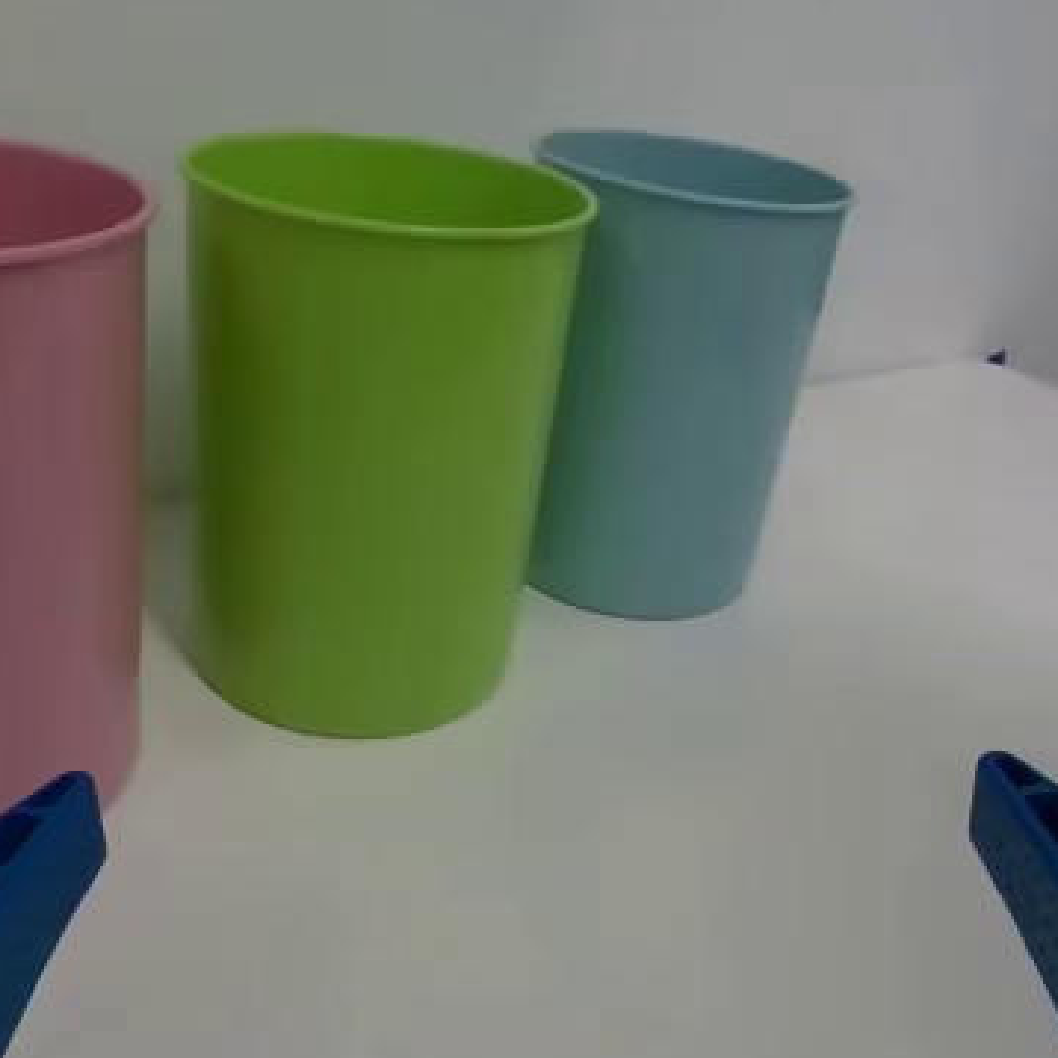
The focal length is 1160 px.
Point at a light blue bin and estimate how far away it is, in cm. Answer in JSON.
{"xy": [698, 302], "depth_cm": 52.0}
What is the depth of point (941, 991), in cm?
39.0
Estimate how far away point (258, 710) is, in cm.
48.6
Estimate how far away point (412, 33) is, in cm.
58.2
